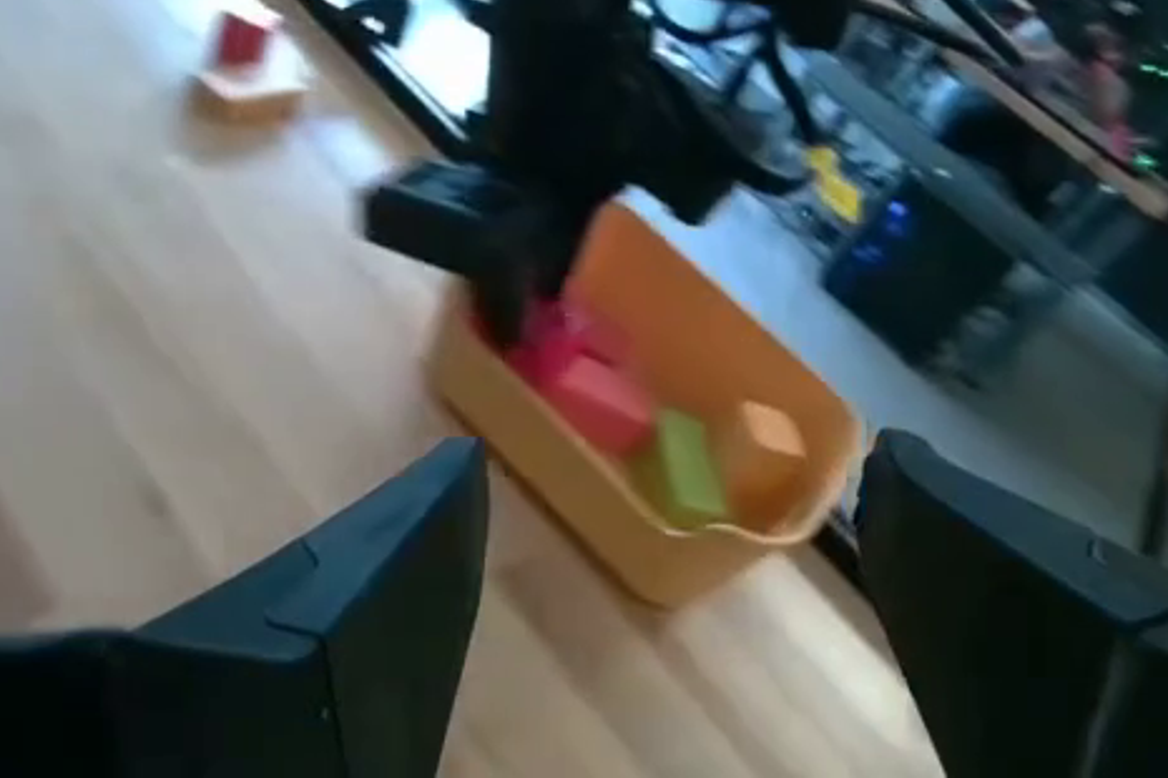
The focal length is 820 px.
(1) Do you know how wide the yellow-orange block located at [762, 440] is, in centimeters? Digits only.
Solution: 4.1
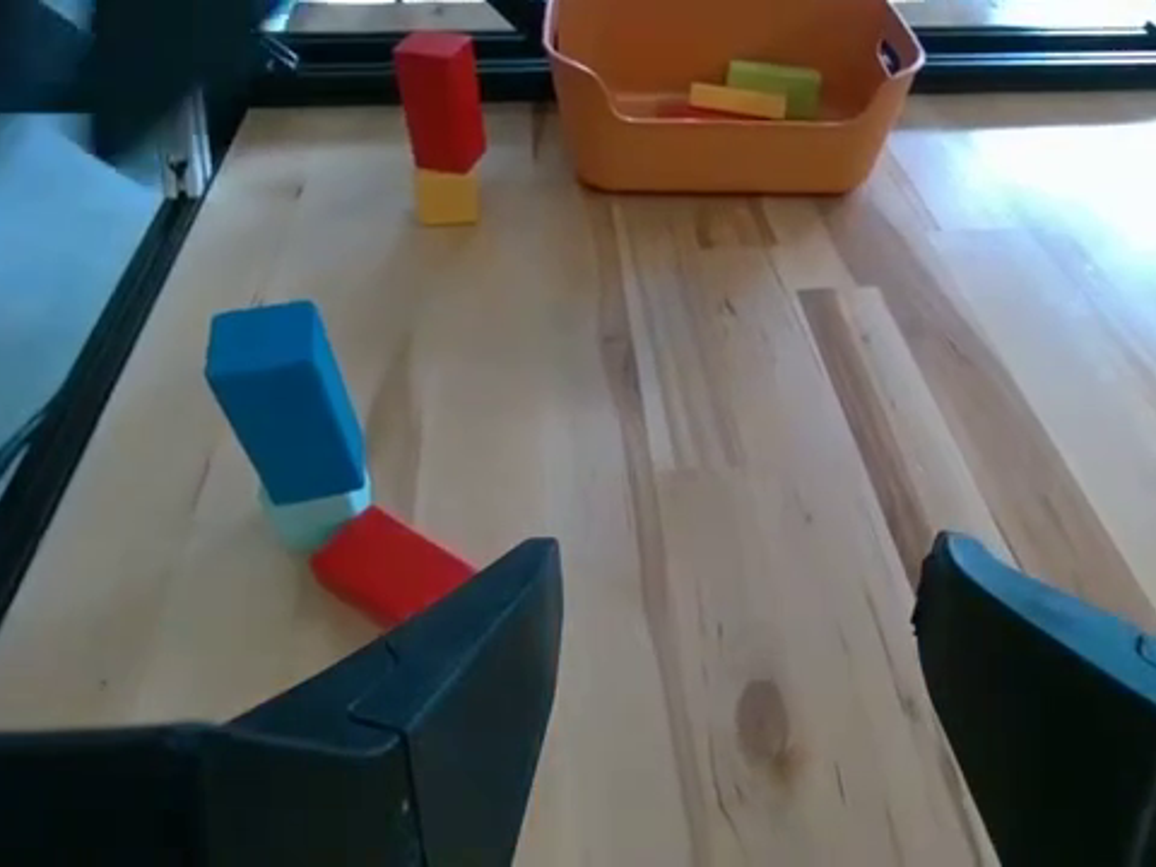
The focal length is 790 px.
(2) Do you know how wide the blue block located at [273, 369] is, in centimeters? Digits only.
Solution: 3.3
